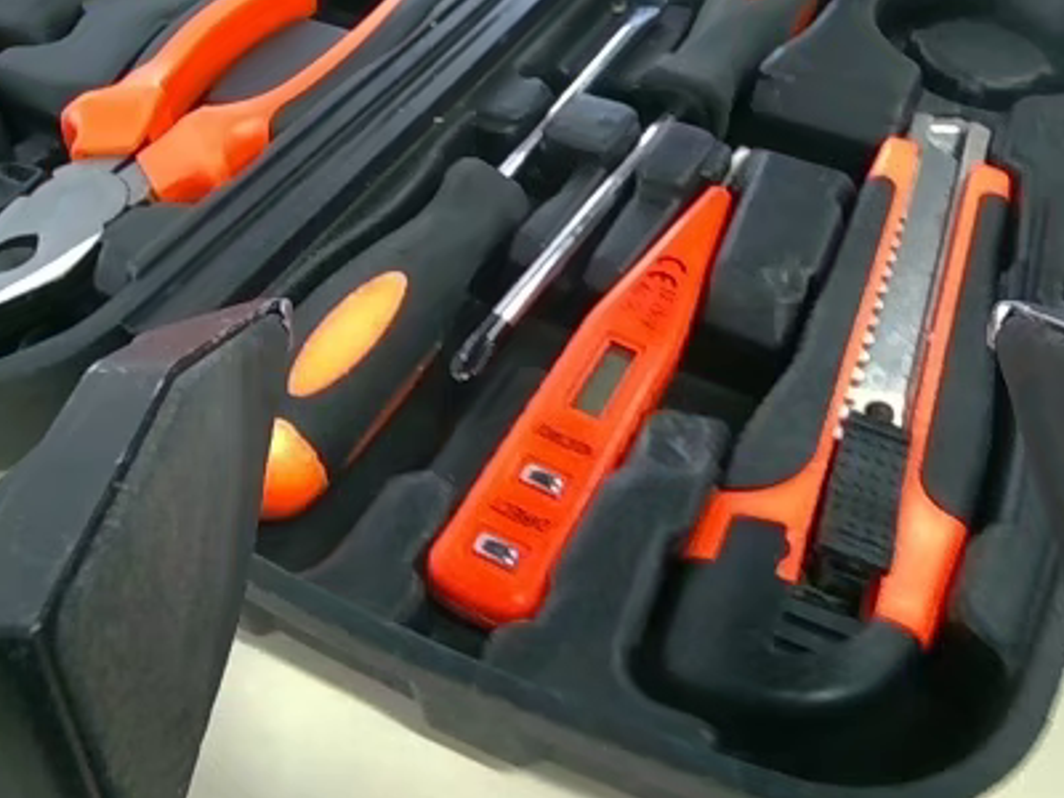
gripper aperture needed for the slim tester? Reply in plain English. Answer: Edge to edge, the slim tester spans 0.018 meters.
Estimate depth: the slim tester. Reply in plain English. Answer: In camera coordinates, the slim tester has a depth of 0.169 meters.
